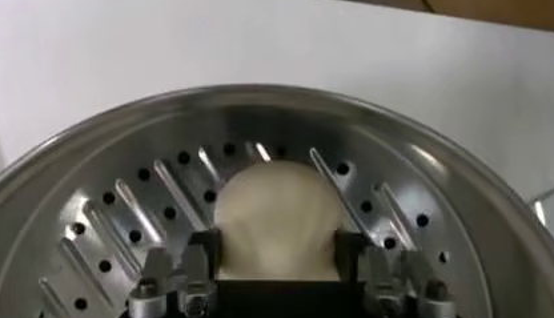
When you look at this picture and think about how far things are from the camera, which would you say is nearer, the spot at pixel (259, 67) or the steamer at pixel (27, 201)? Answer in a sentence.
Measured from the camera, the closer of the spot at pixel (259, 67) and the steamer at pixel (27, 201) is the steamer at pixel (27, 201).
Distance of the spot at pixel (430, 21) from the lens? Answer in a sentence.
In this image, the depth of the spot at pixel (430, 21) is roughly 39.4 centimeters.
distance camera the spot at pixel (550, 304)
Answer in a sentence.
The distance between the lens and the spot at pixel (550, 304) is 20.5 centimeters.
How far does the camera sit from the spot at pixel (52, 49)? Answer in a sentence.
From the lens, the spot at pixel (52, 49) is about 36.0 centimeters away.
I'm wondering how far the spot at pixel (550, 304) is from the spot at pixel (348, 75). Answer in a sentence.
The distance of the spot at pixel (348, 75) from the spot at pixel (550, 304) is about 23.9 centimeters.
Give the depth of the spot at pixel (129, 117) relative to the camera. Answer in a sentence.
The depth of the spot at pixel (129, 117) is 16.3 centimeters.
